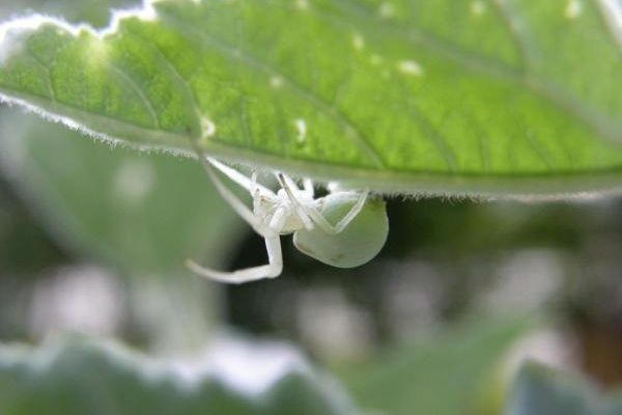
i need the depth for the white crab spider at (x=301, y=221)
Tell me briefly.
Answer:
5 inches or so.
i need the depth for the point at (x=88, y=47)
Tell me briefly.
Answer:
4 inches or so.
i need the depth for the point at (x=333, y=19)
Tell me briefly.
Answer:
4 inches or so.
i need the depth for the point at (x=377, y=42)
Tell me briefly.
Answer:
4 inches or so.
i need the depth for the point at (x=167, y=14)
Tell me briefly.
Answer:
4 inches or so.
